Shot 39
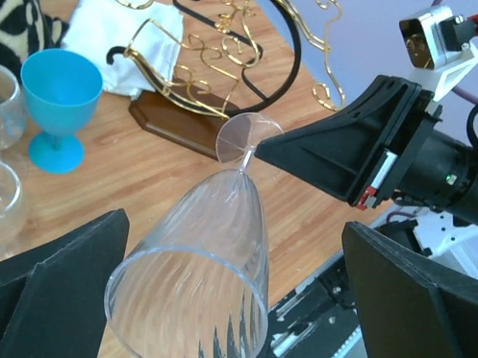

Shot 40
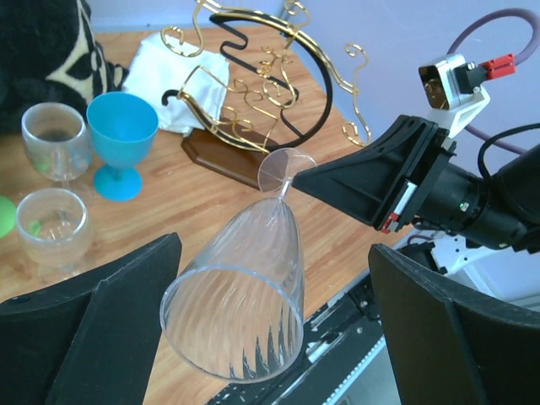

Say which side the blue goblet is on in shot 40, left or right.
Left.
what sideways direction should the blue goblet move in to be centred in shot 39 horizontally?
Right.
